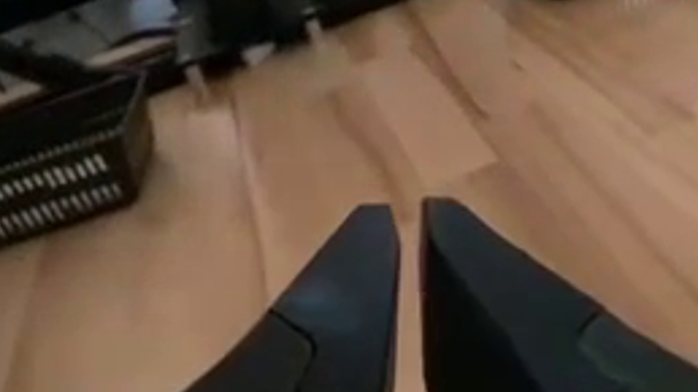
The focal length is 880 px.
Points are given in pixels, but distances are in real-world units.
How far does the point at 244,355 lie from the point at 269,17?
26.50 inches

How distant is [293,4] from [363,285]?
0.661 meters

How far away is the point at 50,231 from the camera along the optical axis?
0.575 meters

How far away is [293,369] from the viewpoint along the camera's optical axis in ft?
0.224

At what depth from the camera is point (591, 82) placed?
1.703 ft

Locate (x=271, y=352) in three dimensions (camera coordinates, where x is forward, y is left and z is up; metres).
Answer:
(0.071, 0.006, -0.012)

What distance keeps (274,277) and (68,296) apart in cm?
12.8

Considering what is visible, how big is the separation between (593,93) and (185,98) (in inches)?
13.40

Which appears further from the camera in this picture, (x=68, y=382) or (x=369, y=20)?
(x=369, y=20)

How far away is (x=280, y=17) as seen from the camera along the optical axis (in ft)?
2.366

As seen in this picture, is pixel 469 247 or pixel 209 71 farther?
pixel 209 71

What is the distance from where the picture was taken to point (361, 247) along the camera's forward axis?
0.096 meters

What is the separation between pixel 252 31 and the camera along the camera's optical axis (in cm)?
71.5

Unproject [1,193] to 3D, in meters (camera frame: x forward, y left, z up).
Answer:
(0.559, 0.222, 0.002)

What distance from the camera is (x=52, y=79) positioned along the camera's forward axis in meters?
0.720

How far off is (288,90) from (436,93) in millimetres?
135

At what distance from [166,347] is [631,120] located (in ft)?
0.863

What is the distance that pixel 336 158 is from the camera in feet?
1.759

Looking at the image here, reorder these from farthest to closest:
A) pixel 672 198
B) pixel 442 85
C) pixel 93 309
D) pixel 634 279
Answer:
pixel 442 85
pixel 93 309
pixel 672 198
pixel 634 279

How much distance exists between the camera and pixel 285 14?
721 millimetres

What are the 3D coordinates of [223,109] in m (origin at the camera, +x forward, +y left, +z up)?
(0.665, 0.096, 0.066)

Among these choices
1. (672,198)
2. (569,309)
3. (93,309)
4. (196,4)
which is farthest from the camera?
(196,4)

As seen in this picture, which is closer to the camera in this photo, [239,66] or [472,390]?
[472,390]
